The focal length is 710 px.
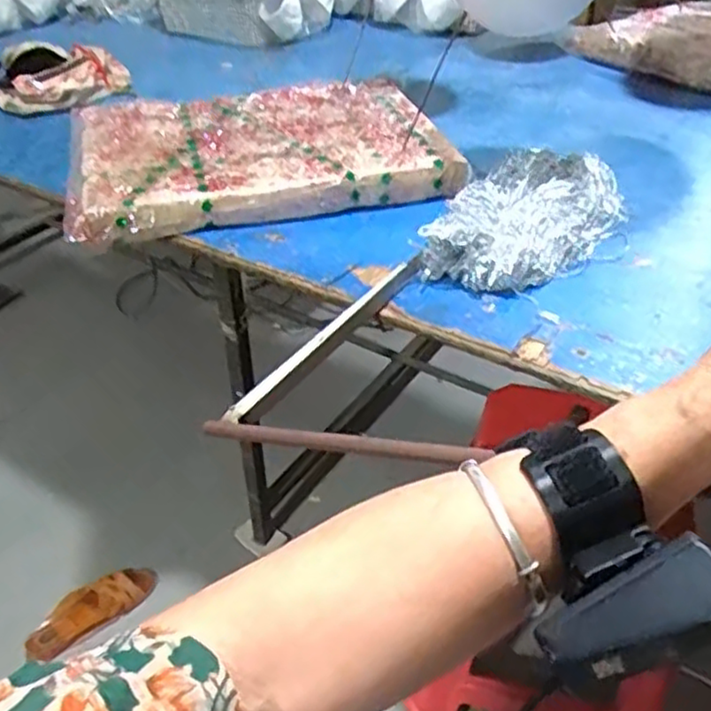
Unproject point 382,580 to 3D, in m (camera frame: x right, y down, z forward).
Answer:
(0.010, 0.081, 0.253)

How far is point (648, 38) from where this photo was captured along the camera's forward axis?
136.5cm

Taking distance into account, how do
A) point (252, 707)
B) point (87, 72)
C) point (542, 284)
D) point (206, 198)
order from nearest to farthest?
point (252, 707) → point (542, 284) → point (206, 198) → point (87, 72)

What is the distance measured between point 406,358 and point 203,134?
0.827 m

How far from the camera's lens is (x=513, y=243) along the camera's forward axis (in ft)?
2.652

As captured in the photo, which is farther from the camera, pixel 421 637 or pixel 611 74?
pixel 611 74

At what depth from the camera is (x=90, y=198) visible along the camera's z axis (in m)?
0.864

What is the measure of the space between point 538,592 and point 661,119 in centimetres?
118.4

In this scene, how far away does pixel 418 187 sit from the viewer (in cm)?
96.4

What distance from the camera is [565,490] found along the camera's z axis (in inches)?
10.52

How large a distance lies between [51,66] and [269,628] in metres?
1.303

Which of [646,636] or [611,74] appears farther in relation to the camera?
[611,74]

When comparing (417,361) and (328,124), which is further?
(417,361)

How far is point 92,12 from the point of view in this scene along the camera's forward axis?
1.722 m

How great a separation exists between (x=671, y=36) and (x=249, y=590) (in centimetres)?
146.3

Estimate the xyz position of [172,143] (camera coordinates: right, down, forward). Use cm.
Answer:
(-26.2, -30.3, 101.1)

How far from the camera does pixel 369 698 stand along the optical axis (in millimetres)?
255

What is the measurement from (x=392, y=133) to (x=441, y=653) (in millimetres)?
860

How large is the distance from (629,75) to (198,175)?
92.4 centimetres

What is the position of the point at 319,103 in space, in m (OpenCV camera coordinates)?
(-0.056, -0.398, 1.115)

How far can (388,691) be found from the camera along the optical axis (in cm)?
25.9

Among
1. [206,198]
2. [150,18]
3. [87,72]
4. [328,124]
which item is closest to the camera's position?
[206,198]

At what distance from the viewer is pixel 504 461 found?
28.7cm
